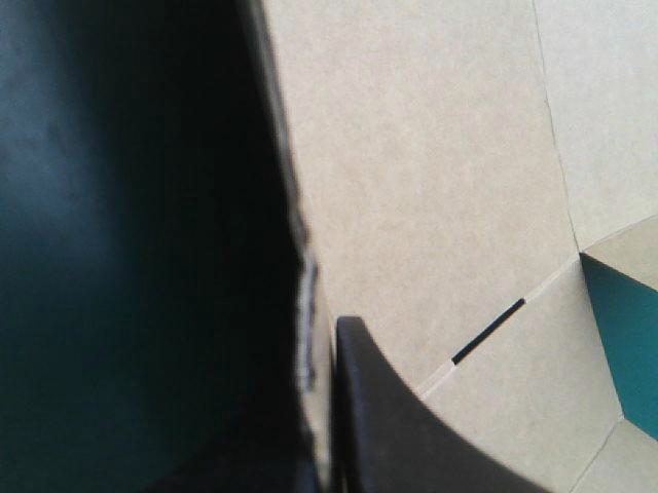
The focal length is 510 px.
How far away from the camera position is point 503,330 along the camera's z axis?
10.34 inches

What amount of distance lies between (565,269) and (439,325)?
92mm

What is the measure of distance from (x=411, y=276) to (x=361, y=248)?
0.100ft

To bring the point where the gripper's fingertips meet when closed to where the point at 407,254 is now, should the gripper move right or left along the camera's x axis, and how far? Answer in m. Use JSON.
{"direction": "right", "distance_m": 0.037}

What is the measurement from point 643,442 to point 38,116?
361 mm

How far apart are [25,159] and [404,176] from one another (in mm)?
150

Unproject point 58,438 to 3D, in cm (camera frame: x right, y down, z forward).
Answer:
(-8.7, 7.1, 16.8)

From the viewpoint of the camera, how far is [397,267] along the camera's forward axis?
233mm

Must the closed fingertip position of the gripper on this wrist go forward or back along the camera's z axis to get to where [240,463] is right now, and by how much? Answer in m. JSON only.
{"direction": "back", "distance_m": 0.056}

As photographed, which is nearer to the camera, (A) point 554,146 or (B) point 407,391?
(B) point 407,391

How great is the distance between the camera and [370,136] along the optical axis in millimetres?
227

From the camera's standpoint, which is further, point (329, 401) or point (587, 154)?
point (587, 154)

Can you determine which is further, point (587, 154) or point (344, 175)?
point (587, 154)

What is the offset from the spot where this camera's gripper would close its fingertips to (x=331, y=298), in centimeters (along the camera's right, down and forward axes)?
(0.1, 0.2, 9.7)

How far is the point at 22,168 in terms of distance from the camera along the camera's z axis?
16.3 cm

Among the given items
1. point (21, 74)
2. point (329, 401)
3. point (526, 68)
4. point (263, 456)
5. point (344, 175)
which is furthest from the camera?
point (526, 68)

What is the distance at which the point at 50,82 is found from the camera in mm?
166

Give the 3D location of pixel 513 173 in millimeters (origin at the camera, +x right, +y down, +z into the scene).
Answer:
(99, -25, 267)

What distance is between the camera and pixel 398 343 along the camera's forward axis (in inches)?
9.18

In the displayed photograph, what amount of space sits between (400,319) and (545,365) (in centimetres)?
10.0

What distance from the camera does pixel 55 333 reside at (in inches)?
6.59

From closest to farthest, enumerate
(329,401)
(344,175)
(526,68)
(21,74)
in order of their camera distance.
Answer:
(329,401), (21,74), (344,175), (526,68)

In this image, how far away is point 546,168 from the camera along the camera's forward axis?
27.8 cm

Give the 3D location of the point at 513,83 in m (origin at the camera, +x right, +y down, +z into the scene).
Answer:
(0.098, -0.072, 0.267)

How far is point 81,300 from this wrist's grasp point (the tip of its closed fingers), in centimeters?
9.7

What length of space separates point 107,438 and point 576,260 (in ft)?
0.82

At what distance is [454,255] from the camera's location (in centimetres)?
24.9
